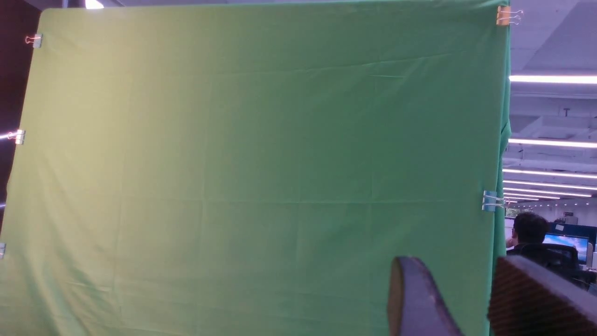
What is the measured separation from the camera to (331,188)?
2.544 feet

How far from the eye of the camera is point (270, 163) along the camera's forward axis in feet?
2.671

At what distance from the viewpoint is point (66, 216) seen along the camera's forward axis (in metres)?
0.921

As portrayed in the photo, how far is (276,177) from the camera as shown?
80.8 centimetres

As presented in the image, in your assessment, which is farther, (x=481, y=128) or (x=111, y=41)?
(x=111, y=41)

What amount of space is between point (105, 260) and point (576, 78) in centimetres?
433.6

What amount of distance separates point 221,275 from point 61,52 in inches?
25.31

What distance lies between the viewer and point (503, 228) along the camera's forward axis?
27.22 inches

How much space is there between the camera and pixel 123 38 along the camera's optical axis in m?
0.938

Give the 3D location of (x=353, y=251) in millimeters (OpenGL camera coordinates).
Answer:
(82, -134, -749)

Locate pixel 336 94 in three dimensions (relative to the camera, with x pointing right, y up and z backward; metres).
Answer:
(0.055, 0.154, -0.795)

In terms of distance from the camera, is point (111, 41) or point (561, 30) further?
point (561, 30)

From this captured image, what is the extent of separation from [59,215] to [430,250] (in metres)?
0.778

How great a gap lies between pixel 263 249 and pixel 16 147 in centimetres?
65.6

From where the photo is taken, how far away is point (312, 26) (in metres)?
0.825

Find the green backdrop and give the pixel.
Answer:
(261,163)

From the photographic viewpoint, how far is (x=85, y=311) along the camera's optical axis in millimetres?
879

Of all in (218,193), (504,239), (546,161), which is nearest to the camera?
(504,239)
